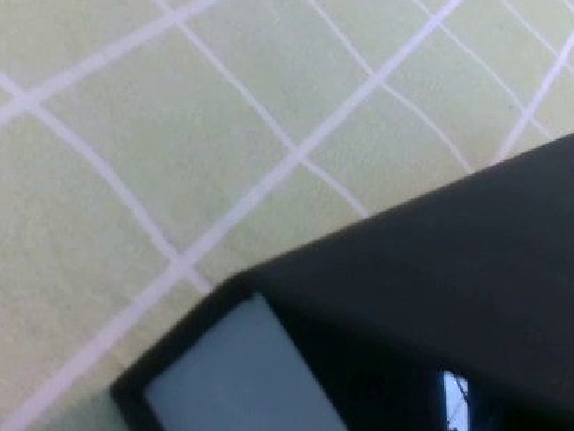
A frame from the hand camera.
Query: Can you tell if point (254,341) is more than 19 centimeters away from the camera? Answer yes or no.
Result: no
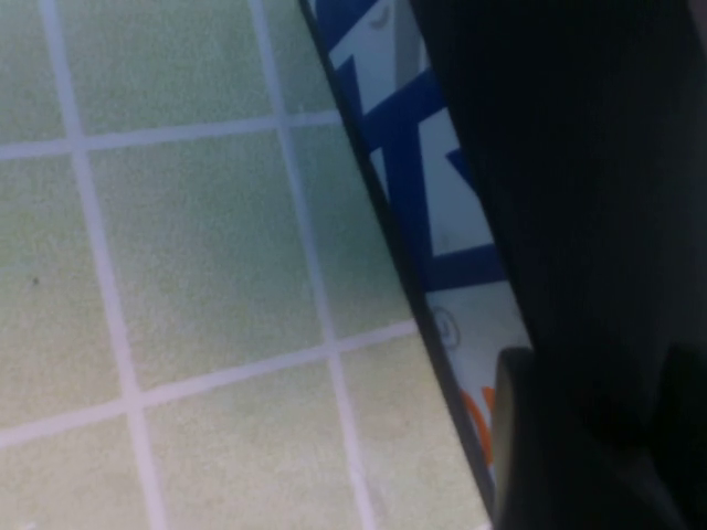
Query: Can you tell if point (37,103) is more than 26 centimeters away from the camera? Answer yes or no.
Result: no
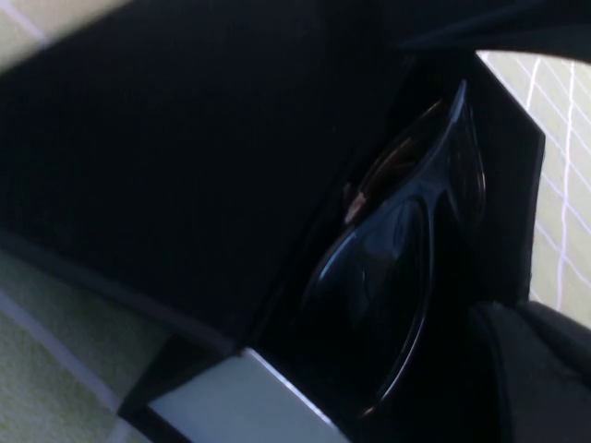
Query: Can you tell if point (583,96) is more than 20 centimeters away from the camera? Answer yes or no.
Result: yes
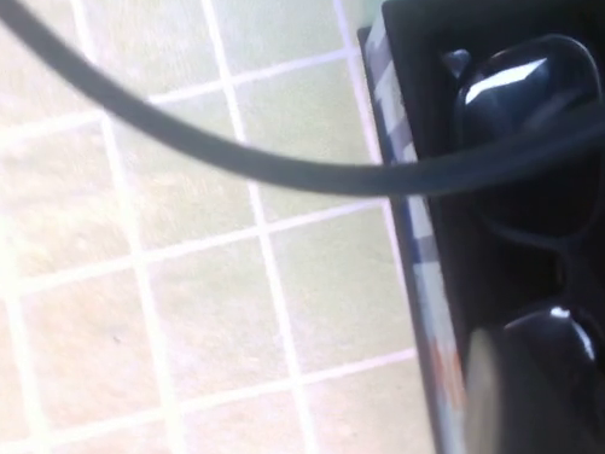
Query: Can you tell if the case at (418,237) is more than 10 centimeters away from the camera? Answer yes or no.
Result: yes
